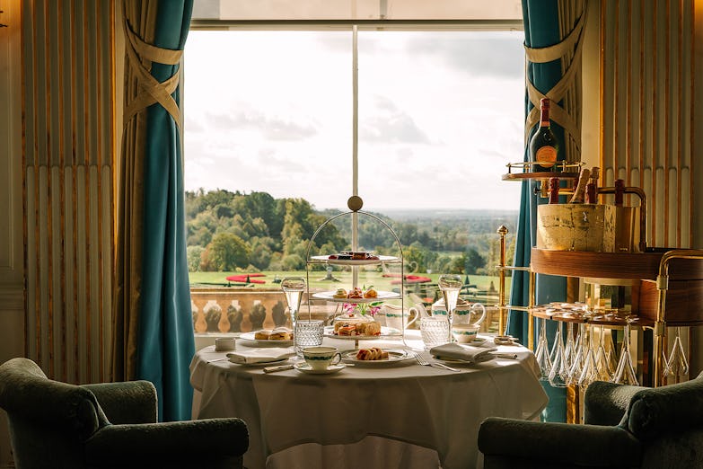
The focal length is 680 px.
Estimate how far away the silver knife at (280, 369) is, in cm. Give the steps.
Opposite edges: (262, 370), (294, 367)
True size across the view ≈ 10.4 cm
Size in pixels = √((294 − 262)² + (370 − 367)²) = 32 px
Distance from the camera = focal length × true size / size in pixels = 680 × 10.4 / 32 = 221.0 cm
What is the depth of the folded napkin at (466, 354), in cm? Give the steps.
Opposite edges: (429, 350), (493, 355)
True size across the view ≈ 22.2 cm
Size in pixels = √((493 − 429)² + (355 − 350)²) = 64 px
Distance from the camera = focal length × true size / size in pixels = 680 × 22.2 / 64 = 235.9 cm
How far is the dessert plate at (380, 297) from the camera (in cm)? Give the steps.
Opposite edges: (311, 298), (400, 296)
True size across the view ≈ 34.5 cm
Size in pixels = √((400 − 311)² + (298 − 296)²) = 89 px
Distance from the camera = focal length × true size / size in pixels = 680 × 34.5 / 89 = 263.6 cm
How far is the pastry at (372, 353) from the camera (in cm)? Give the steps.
Opposite edges: (355, 354), (388, 353)
True size across the view ≈ 11.2 cm
Size in pixels = √((388 − 355)² + (354 − 353)²) = 33 px
Distance from the camera = focal length × true size / size in pixels = 680 × 11.2 / 33 = 230.8 cm
